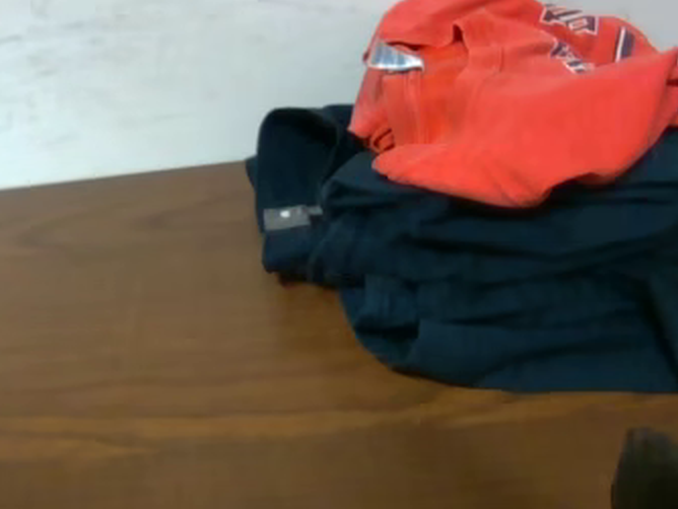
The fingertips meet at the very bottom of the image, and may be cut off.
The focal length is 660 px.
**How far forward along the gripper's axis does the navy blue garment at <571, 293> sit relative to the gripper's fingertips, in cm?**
23.1 centimetres

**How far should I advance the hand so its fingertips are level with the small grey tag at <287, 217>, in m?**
0.327 metres

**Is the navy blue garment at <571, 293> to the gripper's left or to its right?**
right

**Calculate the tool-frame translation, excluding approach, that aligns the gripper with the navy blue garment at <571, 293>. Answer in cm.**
14.8 centimetres right; 9.3 centimetres down

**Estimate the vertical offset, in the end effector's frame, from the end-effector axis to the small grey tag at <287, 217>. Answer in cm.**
9.1 centimetres down

